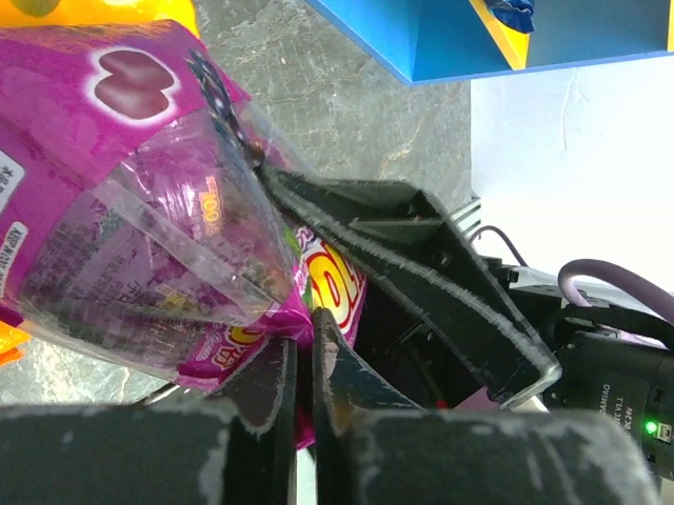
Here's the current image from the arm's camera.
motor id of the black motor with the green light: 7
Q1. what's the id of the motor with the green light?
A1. motor id 7

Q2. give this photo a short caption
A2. robot grippers handling a purple package

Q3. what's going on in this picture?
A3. black robot grippers are around a purple and clear plastic package over a grey surface, with a blue and yellow container nearby.

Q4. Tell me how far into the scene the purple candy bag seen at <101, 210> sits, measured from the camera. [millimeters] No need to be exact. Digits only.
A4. 102

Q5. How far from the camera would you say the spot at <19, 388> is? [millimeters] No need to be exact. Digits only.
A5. 246

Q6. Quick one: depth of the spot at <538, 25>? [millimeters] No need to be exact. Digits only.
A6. 490

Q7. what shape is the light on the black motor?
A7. it's a small round dot.

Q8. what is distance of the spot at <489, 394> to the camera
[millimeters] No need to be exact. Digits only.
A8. 159

